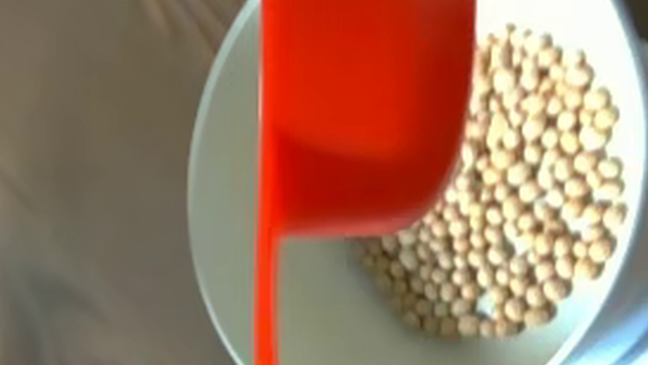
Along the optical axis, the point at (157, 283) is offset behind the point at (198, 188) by 181 millimetres.
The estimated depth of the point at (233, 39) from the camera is 284 millimetres.
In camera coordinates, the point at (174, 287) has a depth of 458 millimetres.
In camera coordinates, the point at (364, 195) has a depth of 102 millimetres.
